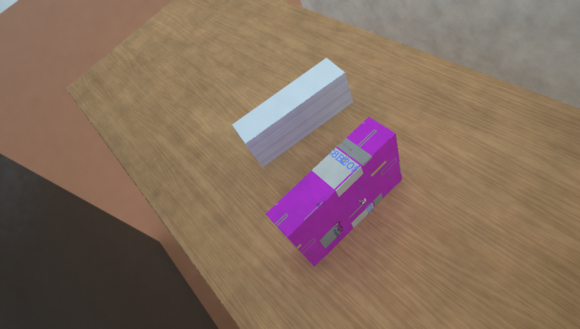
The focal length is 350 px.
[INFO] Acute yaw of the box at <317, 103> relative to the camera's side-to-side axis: 31 deg
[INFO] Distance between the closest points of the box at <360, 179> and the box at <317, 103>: 12.2 centimetres
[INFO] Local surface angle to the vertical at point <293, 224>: 89 deg
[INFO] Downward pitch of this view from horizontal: 53 deg
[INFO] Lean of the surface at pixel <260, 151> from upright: 0 deg
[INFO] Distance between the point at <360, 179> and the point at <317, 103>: 18.1 centimetres
